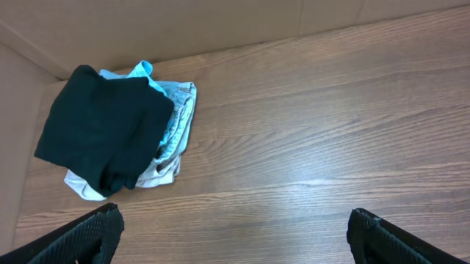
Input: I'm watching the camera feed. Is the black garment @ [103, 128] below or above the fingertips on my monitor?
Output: The black garment @ [103, 128] appears above the fingertips in the picture.
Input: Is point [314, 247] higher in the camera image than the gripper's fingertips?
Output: No.
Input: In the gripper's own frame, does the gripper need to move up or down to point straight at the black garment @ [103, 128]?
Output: Move down.
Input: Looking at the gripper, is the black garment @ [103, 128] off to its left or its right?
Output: It's left for the black garment @ [103, 128].
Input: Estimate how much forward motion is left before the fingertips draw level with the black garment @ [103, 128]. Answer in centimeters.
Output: About 30.8 centimetres along the axis.
